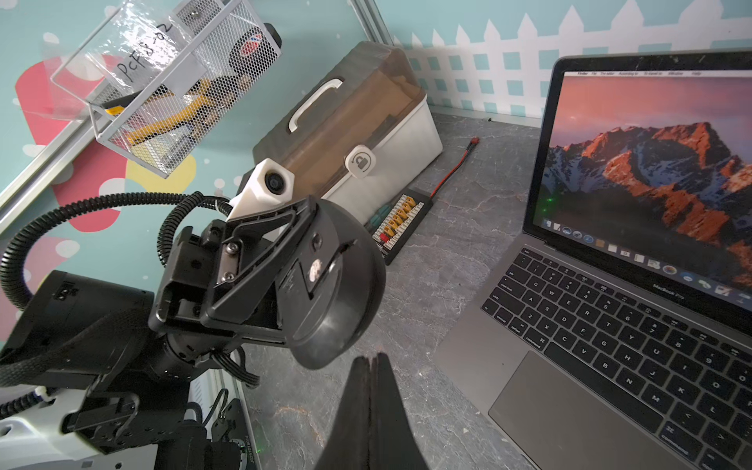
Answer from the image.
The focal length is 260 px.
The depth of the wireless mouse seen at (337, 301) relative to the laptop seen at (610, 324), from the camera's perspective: closer.
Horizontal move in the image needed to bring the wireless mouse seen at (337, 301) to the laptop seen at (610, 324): right.
